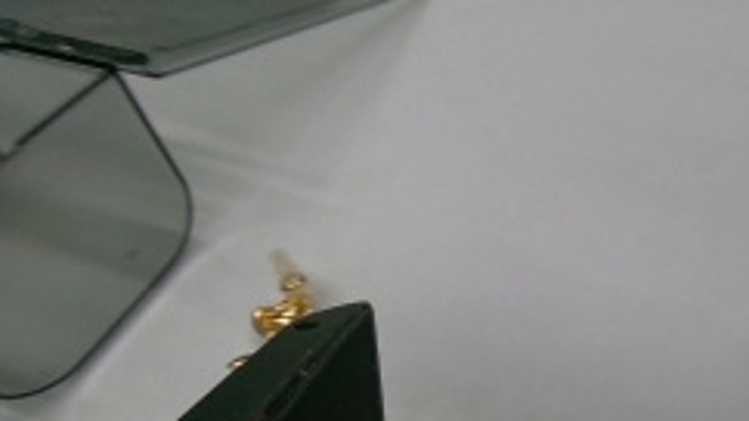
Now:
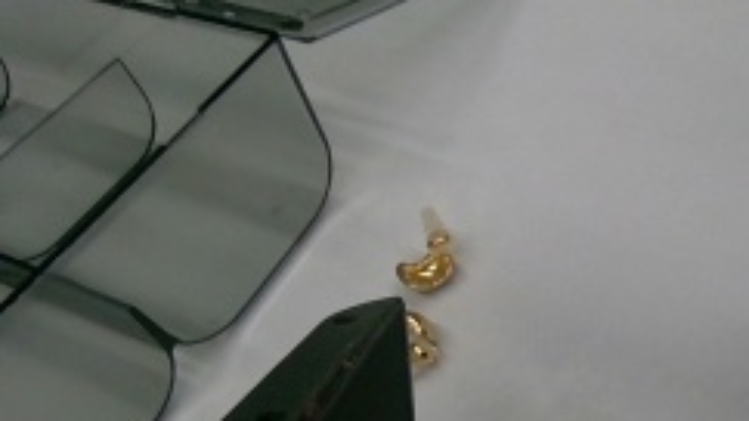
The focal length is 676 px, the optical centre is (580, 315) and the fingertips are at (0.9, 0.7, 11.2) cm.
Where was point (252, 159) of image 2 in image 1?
[91, 197]
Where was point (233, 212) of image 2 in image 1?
[71, 254]
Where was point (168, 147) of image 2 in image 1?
out of view
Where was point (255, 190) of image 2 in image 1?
[98, 231]
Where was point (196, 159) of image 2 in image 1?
[22, 197]
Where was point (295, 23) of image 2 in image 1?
[139, 57]
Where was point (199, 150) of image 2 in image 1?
[24, 187]
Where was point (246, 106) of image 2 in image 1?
[79, 141]
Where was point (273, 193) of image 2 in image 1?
[127, 236]
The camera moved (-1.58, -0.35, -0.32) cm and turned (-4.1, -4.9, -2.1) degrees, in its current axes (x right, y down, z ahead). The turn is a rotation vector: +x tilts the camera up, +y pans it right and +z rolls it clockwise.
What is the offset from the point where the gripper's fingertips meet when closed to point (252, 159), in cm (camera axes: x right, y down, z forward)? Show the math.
Same point in image 1: (91, 197)
Lens distortion: small
Without the rotation = (91, 197) rotated by (4.1, 4.9, 2.1) degrees = (173, 138)
Parallax in x = 173 − 252 = -79 px
Pixels from centre = 173 − 580 = -407 px
Depth = (focal length × move right − pixels from centre × move ahead) ÷ parallax = (676 × (-1.58) − (-407) × (-0.32)) ÷ (-79) = (-1068.08 − 130.24) ÷ (-79) = -1198.32 ÷ (-79) = 15.2 cm
Right of the camera = (x − centre x) × depth ÷ focal length = (252 − 580) × 15.2 ÷ 676 = -7.4 cm
Down from the camera = (y − centre y) × depth ÷ focal length = (159 − 315) × 15.2 ÷ 676 = -3.5 cm
Offset = (right, down, depth) − fingertips = (-7.4, -3.5, 15.2) − (0.9, 0.7, 11.2) = (-8.3, -4.2, 4.0) cm
Between the fingers? no
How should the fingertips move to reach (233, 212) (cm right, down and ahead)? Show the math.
Same point in image 1: (71, 254)
Lens distortion: small
Without the rotation = (71, 254) rotated by (4.1, 4.9, 2.1) degrees = (155, 193)
Parallax in x = 155 − 233 = -78 px
Pixels from centre = 155 − 580 = -425 px
Depth = (focal length × move right − pixels from centre × move ahead) ÷ parallax = (676 × (-1.58) − (-425) × (-0.32)) ÷ (-78) = (-1068.08 − 136) ÷ (-78) = -1204.08 ÷ (-78) = 15.4 cm
Right of the camera = (x − centre x) × depth ÷ focal length = (233 − 580) × 15.4 ÷ 676 = -7.9 cm
Down from the camera = (y − centre y) × depth ÷ focal length = (212 − 315) × 15.4 ÷ 676 = -2.3 cm
Offset = (right, down, depth) − fingertips = (-7.9, -2.3, 15.4) − (0.9, 0.7, 11.2) = (-8.8, -3.0, 4.2) cm
Between the fingers? no
